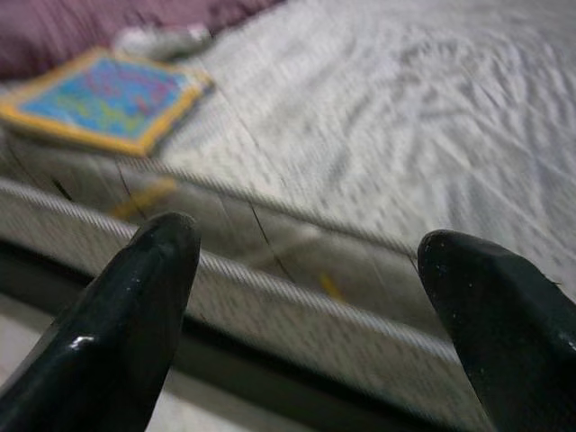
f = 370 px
Quick check: how far is the point at (440, 184) from the book located at (109, 100)?
My estimate is 0.355 metres.
Work out how far the point at (381, 341) is from the camera's viewpoint.
I'd estimate 0.320 metres.
In this picture, how far from the camera is the point at (261, 197)?
Maybe 0.323 metres.
Please compare the point at (270, 234) and the book located at (109, 100) and say which is nearer to the camera.
The point at (270, 234) is closer to the camera.
Depth reading at the point at (440, 184)?
About 0.358 metres.
How far is the point at (131, 206) from where the picture was taken?
0.344 metres, roughly.
Tell me the distance from the viewpoint to the point at (256, 319).
0.376 metres, roughly.
What depth does the camera see the point at (510, 393) at?
Approximately 0.066 metres.
